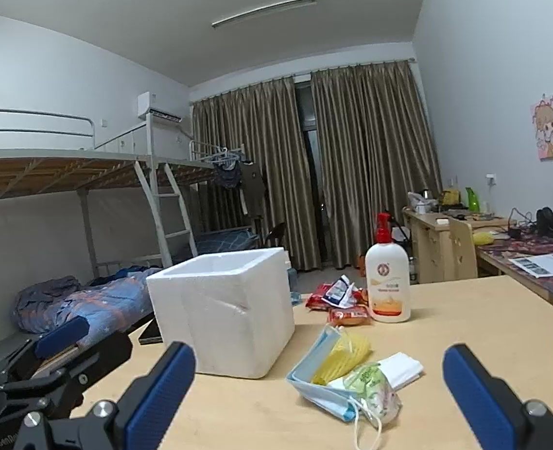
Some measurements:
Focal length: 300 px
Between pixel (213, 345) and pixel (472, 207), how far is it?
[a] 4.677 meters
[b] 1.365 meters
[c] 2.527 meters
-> [c]
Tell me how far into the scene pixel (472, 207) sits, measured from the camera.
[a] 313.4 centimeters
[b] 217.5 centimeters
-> [b]
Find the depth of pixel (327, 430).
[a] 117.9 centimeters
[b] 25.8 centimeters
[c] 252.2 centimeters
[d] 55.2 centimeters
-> [b]
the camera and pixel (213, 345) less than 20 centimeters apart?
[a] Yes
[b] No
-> [b]
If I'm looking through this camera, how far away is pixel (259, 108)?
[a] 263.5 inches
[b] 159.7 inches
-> [b]
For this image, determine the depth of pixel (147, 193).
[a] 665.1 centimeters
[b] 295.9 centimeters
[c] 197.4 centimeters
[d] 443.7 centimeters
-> [c]
